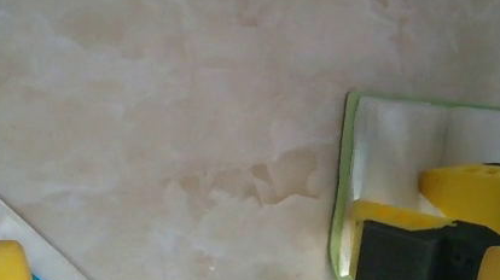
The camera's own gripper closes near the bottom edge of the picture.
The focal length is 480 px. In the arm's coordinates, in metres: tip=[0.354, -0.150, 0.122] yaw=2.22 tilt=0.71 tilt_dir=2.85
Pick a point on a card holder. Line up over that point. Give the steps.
Card holder: at (402, 145)
Where the gripper would land: (93, 171)
Error right in the image ≈ 0.177 m
Error up in the image ≈ -0.005 m (as if seen from straight overhead; perspective puts the point's pixel above the landing spot)
Image right, in the arm's axes = (cos(yaw), sin(yaw)) = (cos(2.22), sin(2.22)) = (-0.605, 0.797)
Image up, in the arm's axes = (-sin(yaw), cos(yaw)) = (-0.797, -0.605)
Move = error right · image right + error up · image up = 0.177 · (-0.605, 0.797) + (-0.005) · (-0.797, -0.605) = (-0.103, 0.144) m
Target = tip + move = (0.354, -0.150) + (-0.103, 0.144) = (0.251, -0.006) m
Distance to move = √((-0.103)² + 0.144²) = 0.177 m
Lined up already (within 0.02 m)? 0.177 ≥ 0.02, so no
